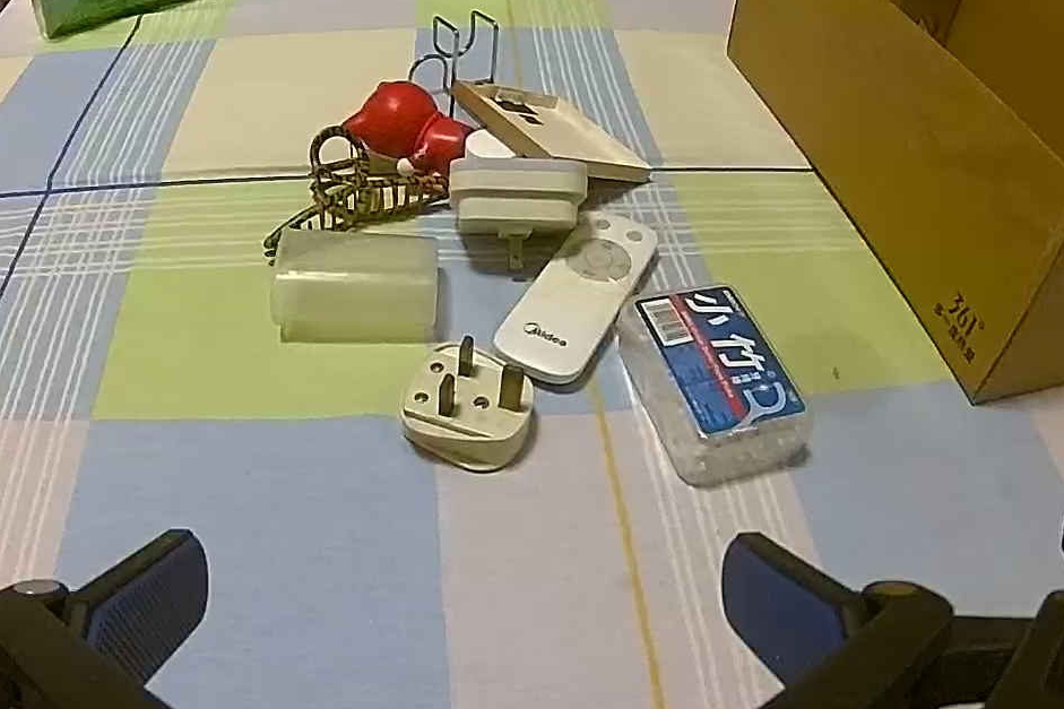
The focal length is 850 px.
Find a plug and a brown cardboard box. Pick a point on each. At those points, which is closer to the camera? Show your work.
Plug: pixel (465, 408), depth ≈ 32.7 cm
Brown cardboard box: pixel (1043, 189), depth ≈ 28.8 cm
Comparison: 28.8 < 32.7
Closer to the camera: brown cardboard box
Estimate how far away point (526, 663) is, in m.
0.274
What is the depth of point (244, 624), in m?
0.279
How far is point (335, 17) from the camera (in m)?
0.589
